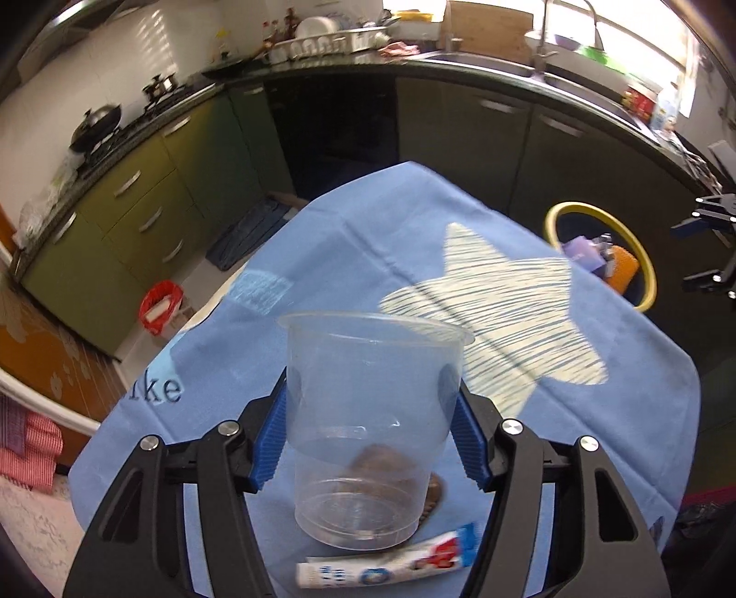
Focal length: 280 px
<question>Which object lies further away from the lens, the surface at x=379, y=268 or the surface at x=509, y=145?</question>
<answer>The surface at x=509, y=145.</answer>
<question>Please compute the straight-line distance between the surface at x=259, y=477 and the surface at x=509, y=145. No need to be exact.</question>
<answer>854 millimeters.</answer>
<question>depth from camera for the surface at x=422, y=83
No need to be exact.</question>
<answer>603 millimeters.</answer>
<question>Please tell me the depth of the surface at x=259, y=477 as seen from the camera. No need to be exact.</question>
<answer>63 millimeters.</answer>
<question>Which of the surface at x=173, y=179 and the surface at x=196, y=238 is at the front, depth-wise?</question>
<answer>The surface at x=173, y=179.</answer>
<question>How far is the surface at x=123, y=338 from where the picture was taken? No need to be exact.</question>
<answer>1022 millimeters.</answer>
